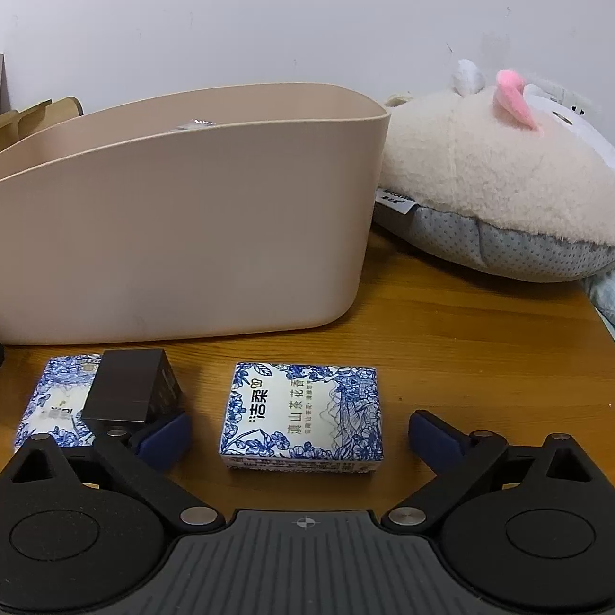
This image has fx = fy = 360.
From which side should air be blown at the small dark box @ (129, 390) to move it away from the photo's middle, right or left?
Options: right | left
right
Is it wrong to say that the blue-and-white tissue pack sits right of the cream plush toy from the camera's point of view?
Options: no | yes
yes
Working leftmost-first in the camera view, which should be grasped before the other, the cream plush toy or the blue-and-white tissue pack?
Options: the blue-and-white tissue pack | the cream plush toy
the blue-and-white tissue pack
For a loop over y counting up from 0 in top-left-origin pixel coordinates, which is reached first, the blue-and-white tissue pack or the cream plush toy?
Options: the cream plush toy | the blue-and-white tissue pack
the cream plush toy
